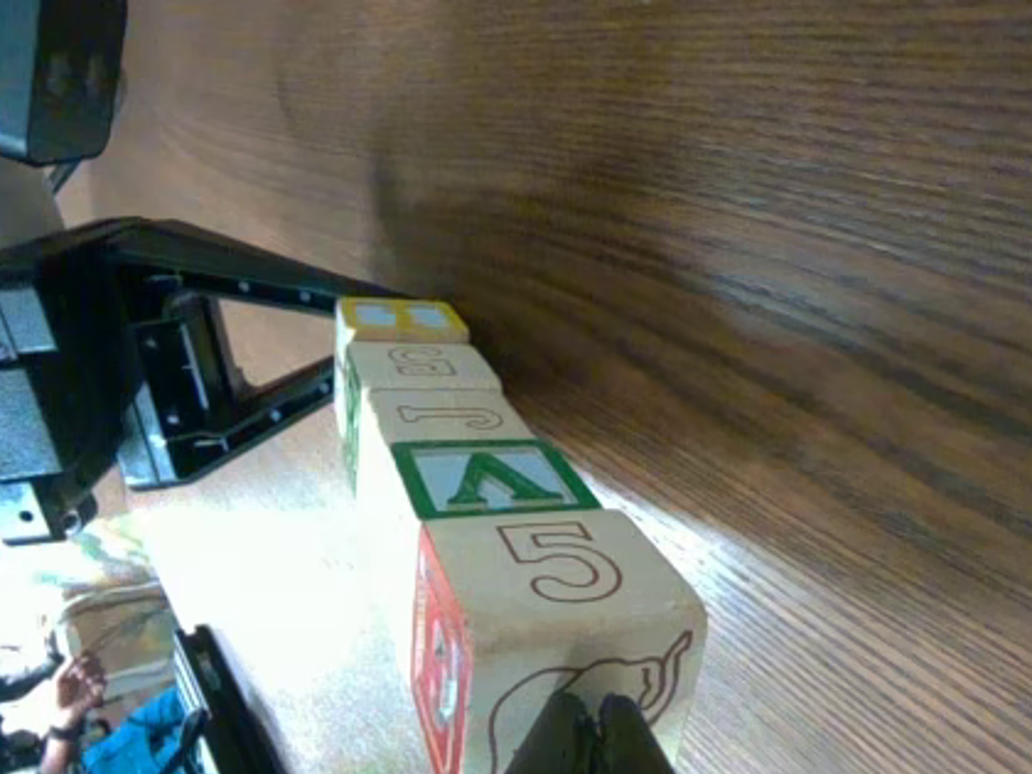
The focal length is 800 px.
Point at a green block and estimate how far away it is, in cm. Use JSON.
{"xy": [470, 477], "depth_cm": 12.5}
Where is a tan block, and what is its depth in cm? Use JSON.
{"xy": [556, 610], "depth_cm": 9.4}
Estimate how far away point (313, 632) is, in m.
0.366
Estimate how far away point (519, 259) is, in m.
0.192
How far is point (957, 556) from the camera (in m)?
0.114
